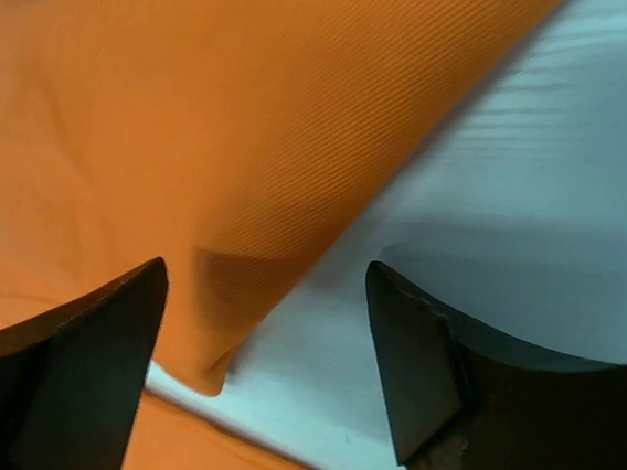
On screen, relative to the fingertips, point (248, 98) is higher.
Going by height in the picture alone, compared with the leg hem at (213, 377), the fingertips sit higher.
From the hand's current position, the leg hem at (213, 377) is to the left.
